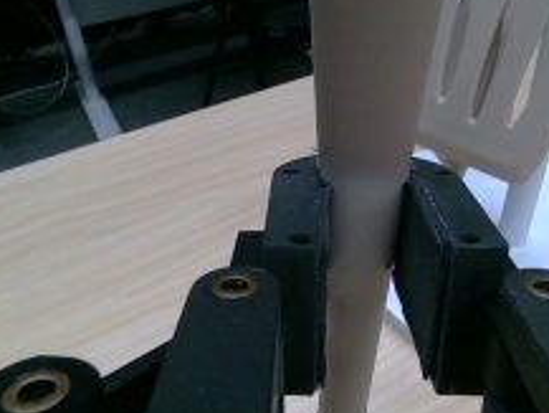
Say the depth of point (487,29). Report lengths in centimetres.
Answer: About 22.3 cm.
Quick check: how far is point (155,34) from point (163,84) in centimetres?
Answer: About 37.8 cm.
At what distance from the camera does point (155,34) appear in centimetres?
Answer: About 209.8 cm.
From the viewpoint of this shot, is point (3,198) under 20 cm away?
Answer: No.
I want to know how far point (168,16) is from the camera. Report lengths in centimetres.
Answer: About 208.2 cm.
Roughly how far is point (378,287) from point (487,29) in the actual scene in centimetres?
Answer: About 15.9 cm.
For this image, is the camera closer to point (378,287) or not, when compared with point (163,84)?
Answer: Yes.
Does point (512,340) lie beyond 4 cm of the camera?
Answer: Yes.
